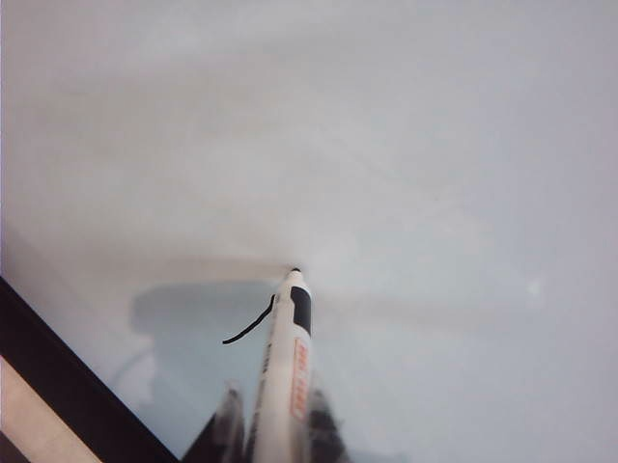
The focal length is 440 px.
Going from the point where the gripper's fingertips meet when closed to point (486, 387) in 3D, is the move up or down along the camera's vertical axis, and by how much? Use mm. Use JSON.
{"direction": "down", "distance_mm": 26}

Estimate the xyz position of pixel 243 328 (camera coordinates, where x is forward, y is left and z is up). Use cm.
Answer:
(23.6, 3.8, -5.3)

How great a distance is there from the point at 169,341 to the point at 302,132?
0.17 m

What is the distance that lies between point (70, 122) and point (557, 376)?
0.847 ft

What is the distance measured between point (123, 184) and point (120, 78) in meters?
0.06

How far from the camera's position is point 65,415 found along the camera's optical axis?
0.32 meters

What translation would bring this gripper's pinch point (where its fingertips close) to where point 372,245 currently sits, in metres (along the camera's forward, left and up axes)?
(0.082, -0.032, 0.031)

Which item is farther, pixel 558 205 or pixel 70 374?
pixel 70 374

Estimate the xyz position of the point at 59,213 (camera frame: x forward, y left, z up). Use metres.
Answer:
(0.277, 0.160, 0.010)

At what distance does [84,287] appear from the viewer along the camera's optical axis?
0.986 feet

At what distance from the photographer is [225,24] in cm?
17.2

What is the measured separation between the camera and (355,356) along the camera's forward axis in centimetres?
20.5

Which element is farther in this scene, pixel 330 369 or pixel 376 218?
pixel 330 369

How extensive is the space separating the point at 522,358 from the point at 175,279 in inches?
7.04

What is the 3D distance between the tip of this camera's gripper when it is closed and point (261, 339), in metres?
0.14

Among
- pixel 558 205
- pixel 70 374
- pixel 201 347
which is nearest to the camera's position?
pixel 558 205

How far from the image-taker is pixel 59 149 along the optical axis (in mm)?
251

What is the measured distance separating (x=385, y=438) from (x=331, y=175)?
13.4cm

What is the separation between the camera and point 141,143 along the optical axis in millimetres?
219

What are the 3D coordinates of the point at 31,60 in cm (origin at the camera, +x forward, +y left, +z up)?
(23.3, 15.0, 9.0)

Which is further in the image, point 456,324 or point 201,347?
point 201,347

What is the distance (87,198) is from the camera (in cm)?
25.8

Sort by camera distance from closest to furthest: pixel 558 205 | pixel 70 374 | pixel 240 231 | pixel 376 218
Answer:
pixel 558 205 → pixel 376 218 → pixel 240 231 → pixel 70 374

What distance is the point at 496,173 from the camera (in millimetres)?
146

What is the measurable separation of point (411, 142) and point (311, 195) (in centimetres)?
4.8

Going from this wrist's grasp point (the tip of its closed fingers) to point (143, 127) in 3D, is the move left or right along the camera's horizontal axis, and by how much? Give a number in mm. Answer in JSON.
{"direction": "left", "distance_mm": 74}

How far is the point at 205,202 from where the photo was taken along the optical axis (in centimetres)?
21.4
